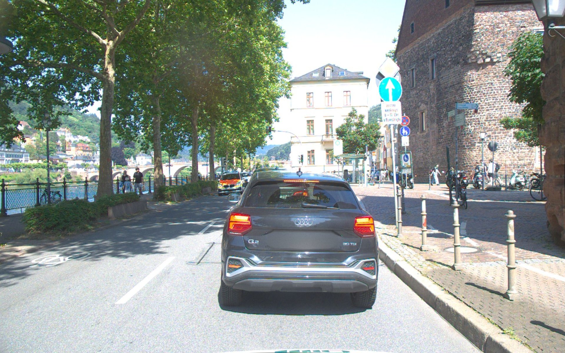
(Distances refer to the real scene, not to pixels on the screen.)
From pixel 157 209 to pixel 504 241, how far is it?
52.5 feet

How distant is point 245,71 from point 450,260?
866 inches

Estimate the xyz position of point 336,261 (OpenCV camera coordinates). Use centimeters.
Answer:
(51, 87, 491)

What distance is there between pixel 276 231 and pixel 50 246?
8.13 meters

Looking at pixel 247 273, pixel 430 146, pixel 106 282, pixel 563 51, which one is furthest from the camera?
pixel 430 146

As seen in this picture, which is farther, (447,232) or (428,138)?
(428,138)

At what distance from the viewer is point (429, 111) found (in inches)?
1853

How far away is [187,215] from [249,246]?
13.1m

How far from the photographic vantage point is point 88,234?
13.2m

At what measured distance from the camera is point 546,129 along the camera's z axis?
7.95 metres

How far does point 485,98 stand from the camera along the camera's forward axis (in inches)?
1539

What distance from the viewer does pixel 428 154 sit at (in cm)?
4747

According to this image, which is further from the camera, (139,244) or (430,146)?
(430,146)

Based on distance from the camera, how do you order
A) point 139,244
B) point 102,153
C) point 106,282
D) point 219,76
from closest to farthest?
point 106,282
point 139,244
point 102,153
point 219,76

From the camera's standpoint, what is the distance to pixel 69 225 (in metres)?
13.0

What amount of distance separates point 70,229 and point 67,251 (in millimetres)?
3263

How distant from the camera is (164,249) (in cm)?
943

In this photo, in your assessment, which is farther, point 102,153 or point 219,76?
point 219,76

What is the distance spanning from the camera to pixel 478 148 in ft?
130

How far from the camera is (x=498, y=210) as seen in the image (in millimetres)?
14754

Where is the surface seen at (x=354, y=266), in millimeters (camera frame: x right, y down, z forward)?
(688, 908, 4854)

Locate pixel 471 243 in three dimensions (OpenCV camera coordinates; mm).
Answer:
(3338, 1197, 8601)

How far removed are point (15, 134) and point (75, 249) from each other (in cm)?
1330
